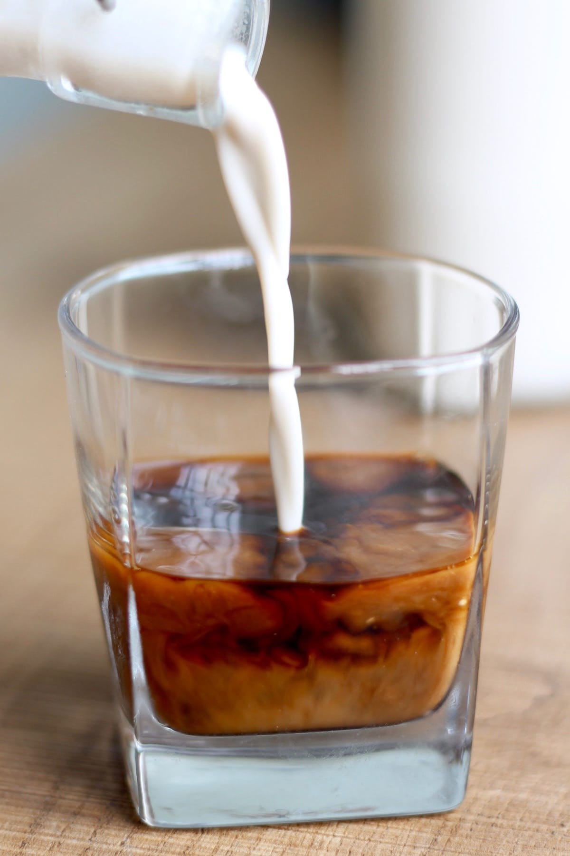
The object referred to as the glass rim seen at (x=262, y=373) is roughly 8 cm long.
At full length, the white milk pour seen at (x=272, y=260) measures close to 9 cm.
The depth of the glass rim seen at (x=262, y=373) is 26 cm.
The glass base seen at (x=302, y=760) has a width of 6 cm.
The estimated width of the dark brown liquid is 7 cm.
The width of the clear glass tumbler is 7 cm.
